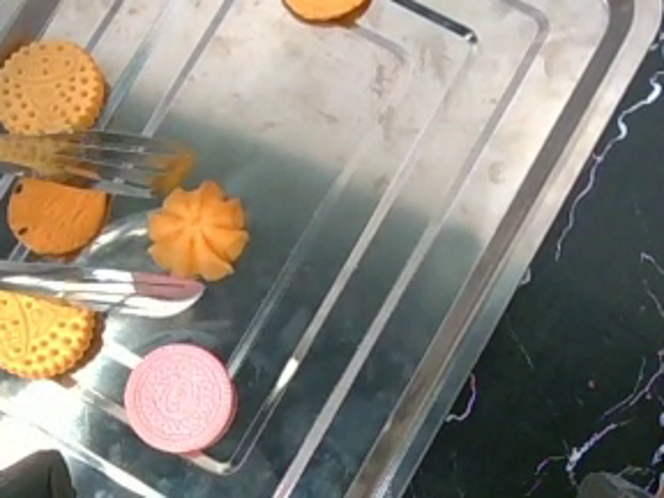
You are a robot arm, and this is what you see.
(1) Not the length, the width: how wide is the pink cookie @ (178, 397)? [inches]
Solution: 1.8 in
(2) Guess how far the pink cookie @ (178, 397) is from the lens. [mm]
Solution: 371 mm
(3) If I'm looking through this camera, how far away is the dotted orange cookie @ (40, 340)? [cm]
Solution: 37.3 cm
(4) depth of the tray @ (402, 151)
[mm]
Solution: 389 mm
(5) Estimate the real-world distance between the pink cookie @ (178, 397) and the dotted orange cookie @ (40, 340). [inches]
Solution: 2.5 in
